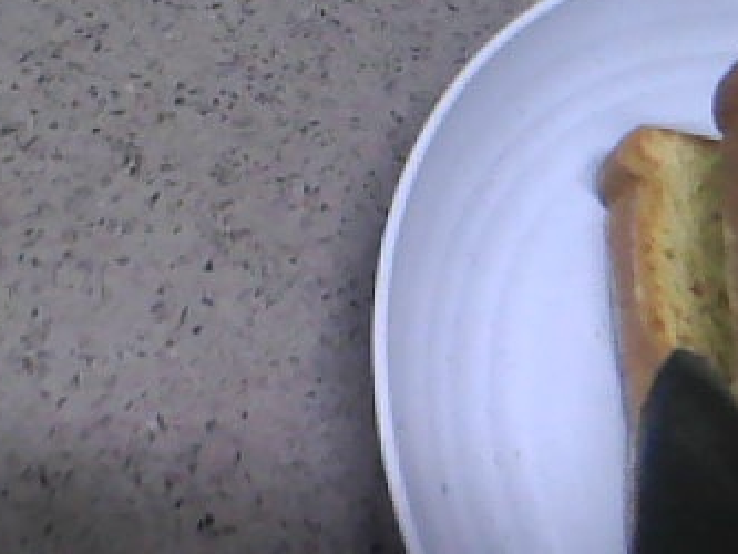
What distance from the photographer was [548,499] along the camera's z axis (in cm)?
22.4

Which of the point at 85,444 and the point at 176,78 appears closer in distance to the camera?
the point at 85,444

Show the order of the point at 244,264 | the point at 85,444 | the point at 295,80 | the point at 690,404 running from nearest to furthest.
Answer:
1. the point at 690,404
2. the point at 85,444
3. the point at 244,264
4. the point at 295,80

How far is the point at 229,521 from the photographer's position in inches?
8.25

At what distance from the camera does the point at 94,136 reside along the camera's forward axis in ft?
0.785

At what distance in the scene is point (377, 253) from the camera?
24.3 cm

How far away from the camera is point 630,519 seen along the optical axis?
22.0 cm

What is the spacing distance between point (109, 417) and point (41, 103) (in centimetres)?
7.6

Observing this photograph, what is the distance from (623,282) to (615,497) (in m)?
0.045

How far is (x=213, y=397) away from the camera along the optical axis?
22.0 cm

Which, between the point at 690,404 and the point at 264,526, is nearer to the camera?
the point at 690,404

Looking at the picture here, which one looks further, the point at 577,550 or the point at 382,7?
the point at 382,7

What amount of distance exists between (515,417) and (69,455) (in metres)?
0.091

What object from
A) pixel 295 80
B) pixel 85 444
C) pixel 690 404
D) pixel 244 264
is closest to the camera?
pixel 690 404

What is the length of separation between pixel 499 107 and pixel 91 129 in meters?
0.091

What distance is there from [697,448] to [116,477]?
0.138 meters

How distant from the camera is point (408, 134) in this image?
25.9cm

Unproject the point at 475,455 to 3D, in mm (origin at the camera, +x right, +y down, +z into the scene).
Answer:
(21, 35, 220)

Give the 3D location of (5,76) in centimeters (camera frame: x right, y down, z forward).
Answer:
(-8.3, -4.6, 24.1)

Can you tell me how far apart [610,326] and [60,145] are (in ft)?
0.419

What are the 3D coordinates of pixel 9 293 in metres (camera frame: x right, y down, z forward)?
(-0.074, 0.003, 0.219)

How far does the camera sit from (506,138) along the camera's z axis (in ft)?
0.805

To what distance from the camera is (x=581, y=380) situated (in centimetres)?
23.7
